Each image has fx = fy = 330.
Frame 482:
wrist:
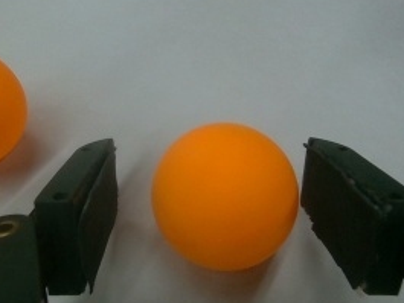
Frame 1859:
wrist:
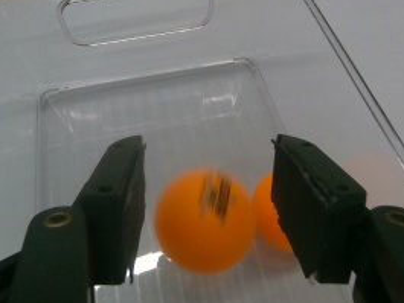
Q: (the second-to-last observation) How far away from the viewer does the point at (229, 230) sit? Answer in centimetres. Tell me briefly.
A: Depth: 7.8 cm.
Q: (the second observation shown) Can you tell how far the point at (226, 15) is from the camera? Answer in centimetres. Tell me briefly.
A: Around 26.1 cm.
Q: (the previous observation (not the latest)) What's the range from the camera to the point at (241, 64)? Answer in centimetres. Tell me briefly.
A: That's 15.3 cm.
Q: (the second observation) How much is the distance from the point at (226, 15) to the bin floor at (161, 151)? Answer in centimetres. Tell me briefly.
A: ~12.9 cm
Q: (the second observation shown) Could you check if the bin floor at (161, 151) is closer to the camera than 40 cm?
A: Yep
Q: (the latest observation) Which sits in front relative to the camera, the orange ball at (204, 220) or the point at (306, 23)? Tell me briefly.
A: Pretty sure it's the orange ball at (204, 220).
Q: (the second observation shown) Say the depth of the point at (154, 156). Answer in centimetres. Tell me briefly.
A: The point at (154, 156) sits about 20.3 cm away.
